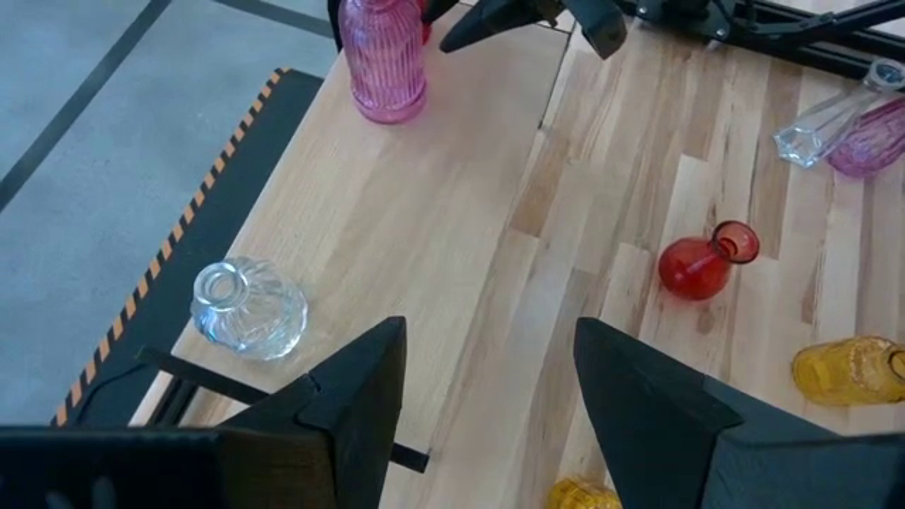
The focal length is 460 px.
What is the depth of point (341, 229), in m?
0.363
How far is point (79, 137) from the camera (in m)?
1.515
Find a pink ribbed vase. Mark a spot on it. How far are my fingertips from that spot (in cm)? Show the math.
Where the fingertips would meet: pixel (497, 338), depth ≈ 11.0 cm
Pink ribbed vase: pixel (378, 21), depth ≈ 32.0 cm
Forward = object depth - fingertip depth = 32.0 - 11.0 = 21.0 cm
Right of the fingertips ≈ -6.4 cm
Down from the fingertips ≈ -18.5 cm
Straight-line distance = √(forward² + right² + down²) = √(21.0² + (-6.4)² + (-18.5)²) = 28.7 cm
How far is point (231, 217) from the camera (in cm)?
140.4
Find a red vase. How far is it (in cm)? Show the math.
Position in the image: (699, 259)
Edges: (663, 284), (755, 237)
Size in the image = √((755 - 663)² + (284 - 237)²) = 103 px
True size ≈ 10.0 cm
Distance = focal length · true size / size in the image = 460 · 10.0 / 103 = 44.7 cm
